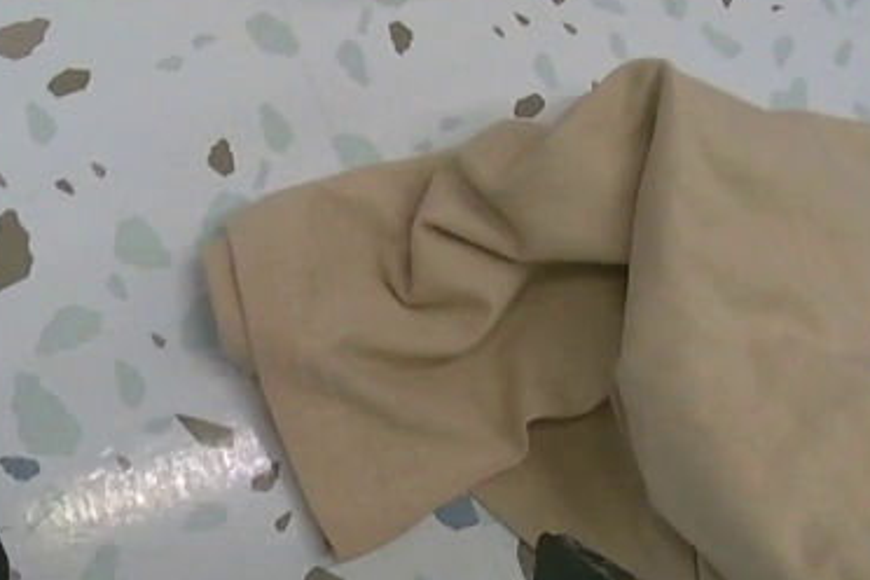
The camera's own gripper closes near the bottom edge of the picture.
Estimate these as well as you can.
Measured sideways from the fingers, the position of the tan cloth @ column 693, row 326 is 11 cm right.
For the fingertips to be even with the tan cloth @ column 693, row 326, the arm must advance 10 cm.
